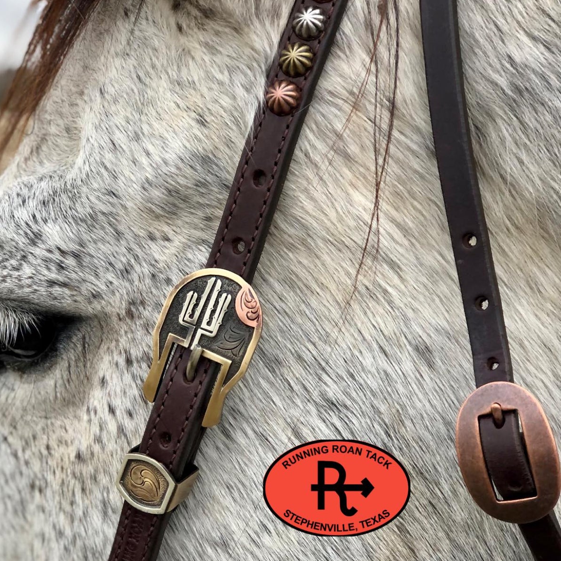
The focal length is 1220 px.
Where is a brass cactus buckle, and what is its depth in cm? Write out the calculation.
Pixel: (207, 331)
Edges: (204, 426), (227, 271)
Size in pixels = sqrt((227 - 204)**2 + (426 - 271)**2) = 157 px
True size ~ 5.5 cm
Depth = focal length * true size / size in pixels = 1220 * 5.5 / 157 = 42.7 cm
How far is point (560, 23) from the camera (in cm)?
40.5
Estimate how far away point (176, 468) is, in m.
0.434
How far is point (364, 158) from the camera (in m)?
0.424
